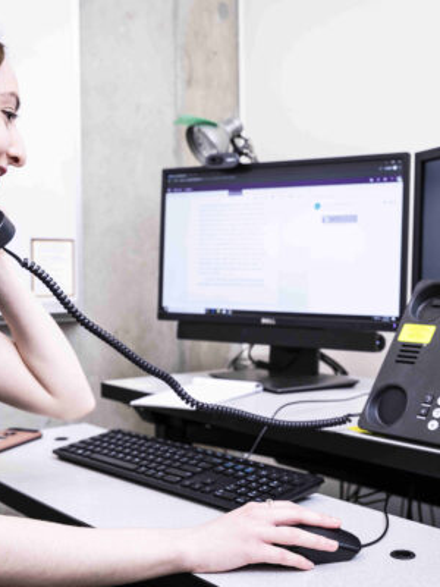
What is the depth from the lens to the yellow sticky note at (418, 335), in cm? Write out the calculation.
Opposite edges: (399, 333), (433, 335)
Actual span parallel to the image plane ≈ 5.5 cm
Span in the image = √((433 − 399)² + (335 − 333)²) = 34 px
Focal length ≈ 660 px
Distance from the camera = focal length × actual span / span in the image = 660 × 5.5 / 34 = 106.8 cm
